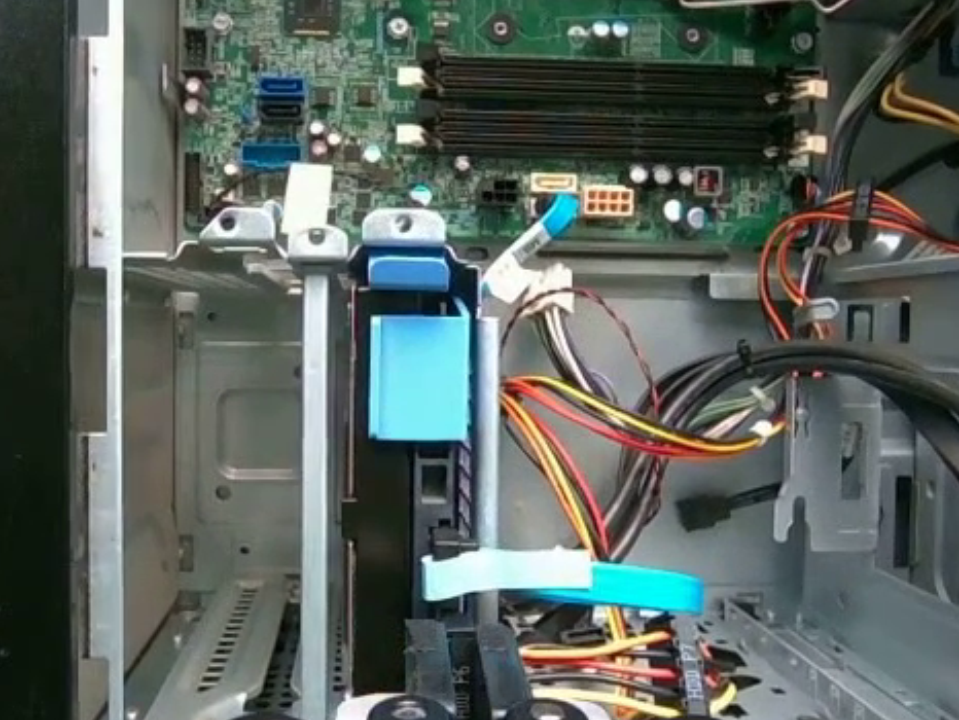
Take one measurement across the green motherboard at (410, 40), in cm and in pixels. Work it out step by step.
Physical size ≈ 24.4 cm
Edge pixels: (185, 37), (814, 47)
Apparent size = √((814 − 185)² + (47 − 37)²) = 629 px
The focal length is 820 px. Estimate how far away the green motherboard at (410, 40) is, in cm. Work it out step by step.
Distance = focal length × physical size ÷ apparent size = 820 × 24.4 ÷ 629 = 31.8 cm
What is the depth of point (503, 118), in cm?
30.9
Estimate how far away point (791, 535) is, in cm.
34.0
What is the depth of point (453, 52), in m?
0.313
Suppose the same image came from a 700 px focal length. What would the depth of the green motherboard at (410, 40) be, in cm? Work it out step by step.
Distance = focal length × physical size ÷ apparent size = 700 × 24.4 ÷ 629 = 27.2 cm
